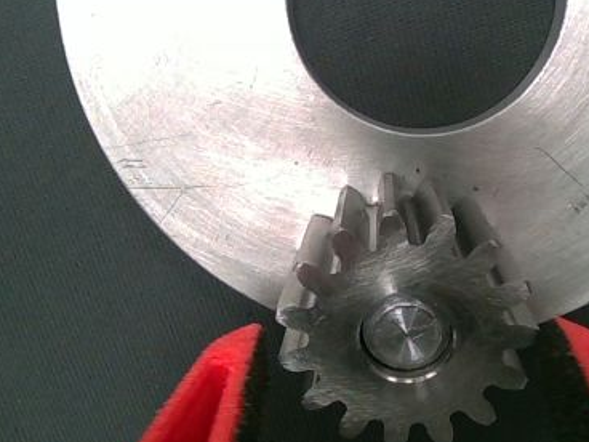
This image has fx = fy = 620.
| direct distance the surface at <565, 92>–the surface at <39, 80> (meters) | 0.104 |
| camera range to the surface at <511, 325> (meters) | 0.089 |
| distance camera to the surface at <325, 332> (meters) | 0.094 |
